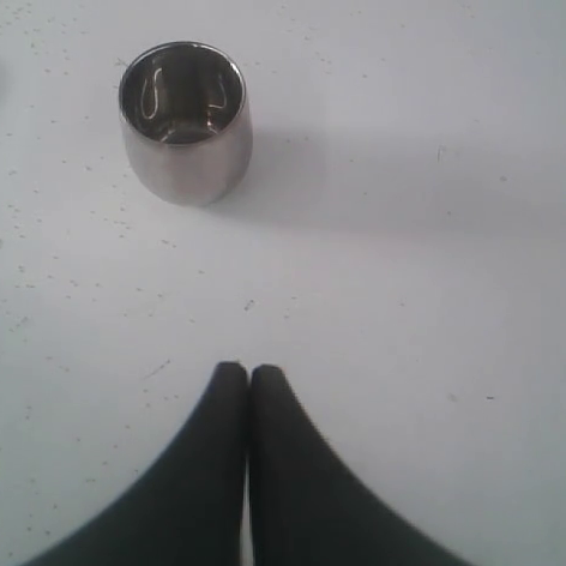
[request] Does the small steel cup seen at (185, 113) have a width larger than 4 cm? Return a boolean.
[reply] True
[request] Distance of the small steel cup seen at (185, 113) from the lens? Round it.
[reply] Approx. 36 cm.
